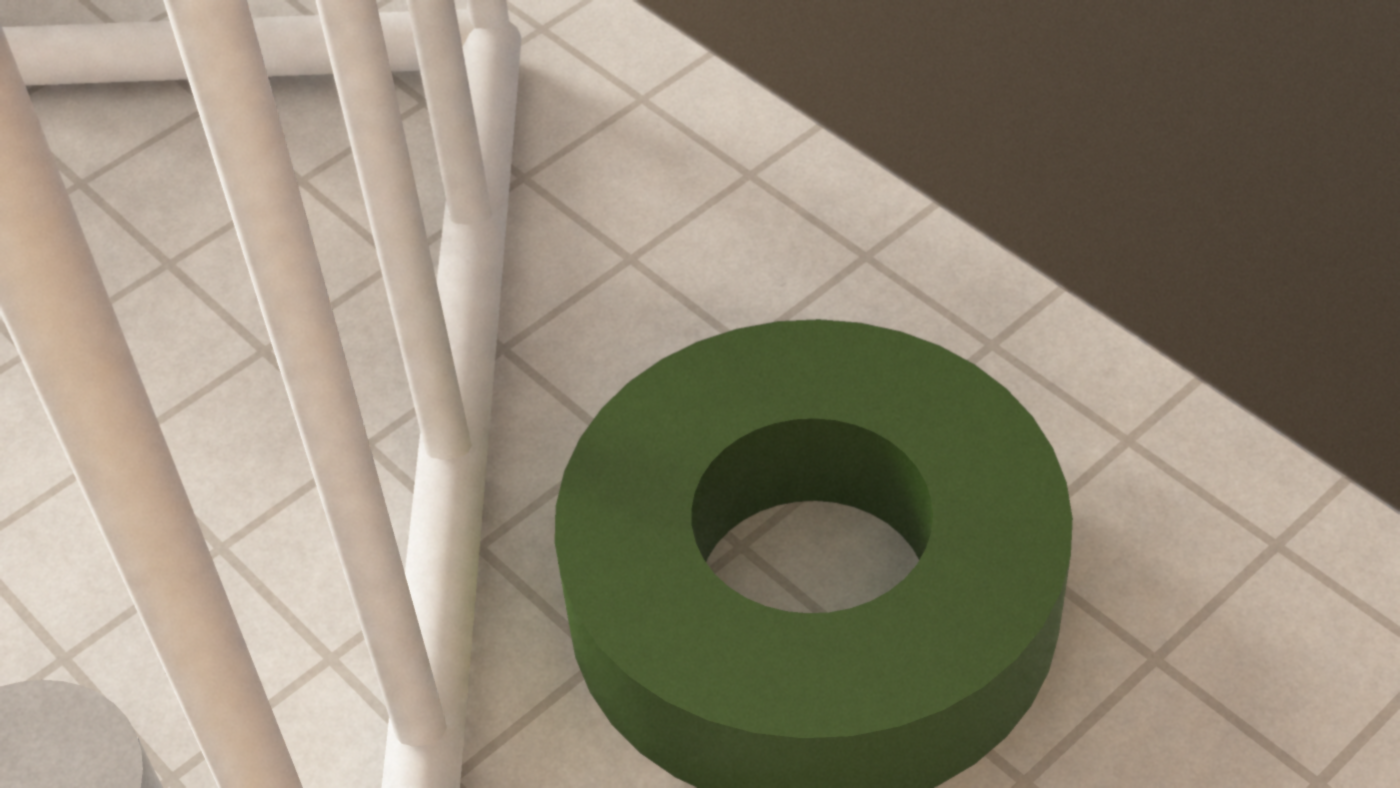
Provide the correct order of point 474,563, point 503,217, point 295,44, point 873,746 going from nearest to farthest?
point 873,746 < point 474,563 < point 503,217 < point 295,44

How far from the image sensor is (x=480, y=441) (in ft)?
0.98

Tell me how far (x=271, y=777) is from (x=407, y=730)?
0.08m

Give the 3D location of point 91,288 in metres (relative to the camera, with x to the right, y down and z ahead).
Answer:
(-0.039, -0.007, 0.135)

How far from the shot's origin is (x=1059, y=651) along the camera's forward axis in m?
0.28

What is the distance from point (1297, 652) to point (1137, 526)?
28 mm

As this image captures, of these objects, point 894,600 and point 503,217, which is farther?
point 503,217

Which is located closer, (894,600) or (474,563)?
(894,600)

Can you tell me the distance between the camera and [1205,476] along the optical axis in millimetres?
301

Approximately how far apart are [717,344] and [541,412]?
0.110 feet

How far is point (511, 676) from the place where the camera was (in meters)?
0.29

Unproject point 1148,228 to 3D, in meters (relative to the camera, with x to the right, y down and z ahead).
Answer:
(0.159, -0.059, 0.743)

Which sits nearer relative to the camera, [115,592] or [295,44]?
[115,592]

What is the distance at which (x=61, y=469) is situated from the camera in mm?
313

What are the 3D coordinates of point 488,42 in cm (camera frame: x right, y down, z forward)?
(-3.6, -5.9, 35.2)

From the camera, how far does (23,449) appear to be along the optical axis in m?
0.32

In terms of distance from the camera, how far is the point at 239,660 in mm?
169

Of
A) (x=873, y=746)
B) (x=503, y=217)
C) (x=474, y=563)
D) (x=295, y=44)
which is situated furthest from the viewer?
(x=295, y=44)

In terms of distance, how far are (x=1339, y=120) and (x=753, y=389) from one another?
1.338 ft

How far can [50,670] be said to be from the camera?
0.29 meters

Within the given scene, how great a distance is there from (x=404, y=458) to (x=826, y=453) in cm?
6.4

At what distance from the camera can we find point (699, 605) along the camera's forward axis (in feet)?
0.88

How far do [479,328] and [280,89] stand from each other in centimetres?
7.9
